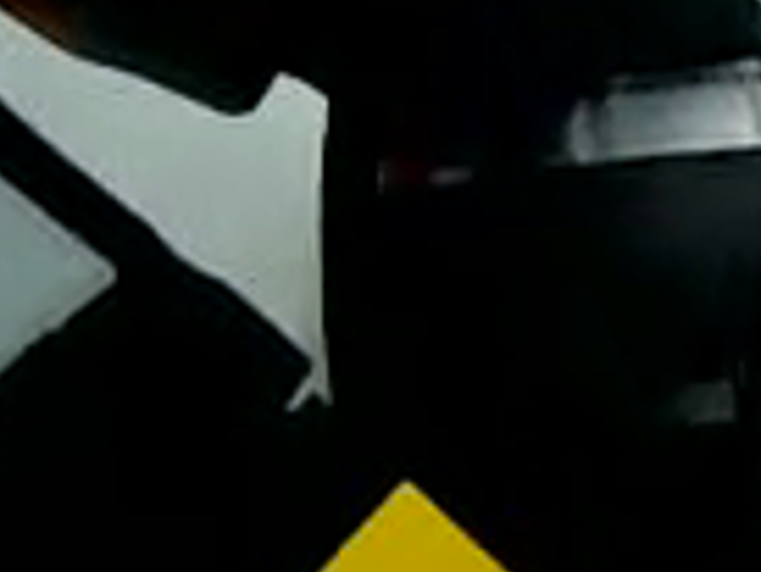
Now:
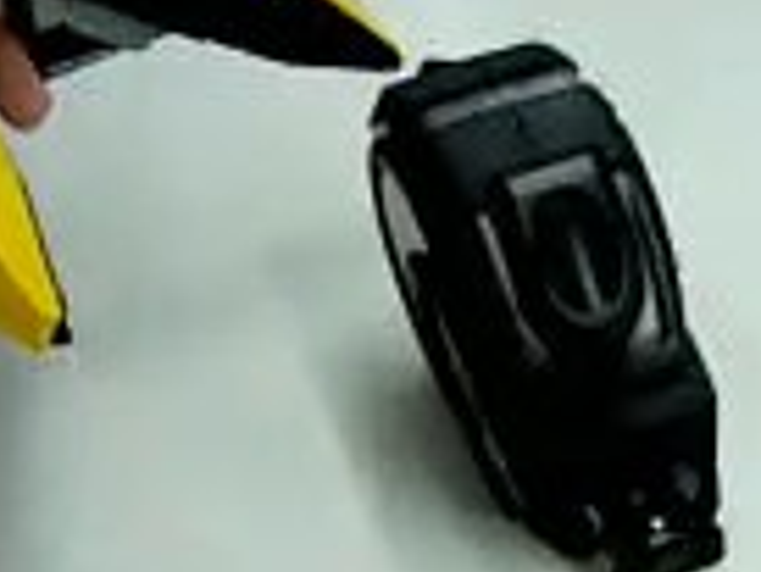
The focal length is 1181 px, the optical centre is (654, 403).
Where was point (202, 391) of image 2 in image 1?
hidden
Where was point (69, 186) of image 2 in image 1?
out of view
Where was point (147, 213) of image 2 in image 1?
out of view
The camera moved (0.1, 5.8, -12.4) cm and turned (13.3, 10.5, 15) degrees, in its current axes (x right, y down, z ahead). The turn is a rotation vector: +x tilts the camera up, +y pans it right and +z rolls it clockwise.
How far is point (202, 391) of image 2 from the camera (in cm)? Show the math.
Same point in image 1: hidden, so can't triangulate
Depth by eye ≈ 29.6 cm
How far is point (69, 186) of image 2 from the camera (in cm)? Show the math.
Same point in image 1: out of view, so can't triangulate
Depth by eye ≈ 41.4 cm
